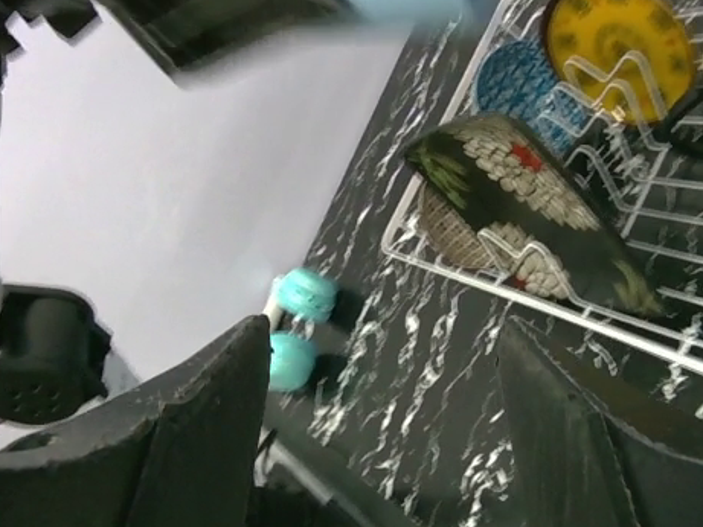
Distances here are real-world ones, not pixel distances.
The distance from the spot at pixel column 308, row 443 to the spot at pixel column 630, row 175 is 49.6cm.
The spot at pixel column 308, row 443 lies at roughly 76.5cm from the camera.
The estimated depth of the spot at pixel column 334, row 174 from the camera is 99.8cm.
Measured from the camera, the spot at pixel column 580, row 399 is 8.7cm away.
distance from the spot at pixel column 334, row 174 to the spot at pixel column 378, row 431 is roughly 47.6cm
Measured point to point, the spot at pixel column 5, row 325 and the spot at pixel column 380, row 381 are 39.3cm apart.
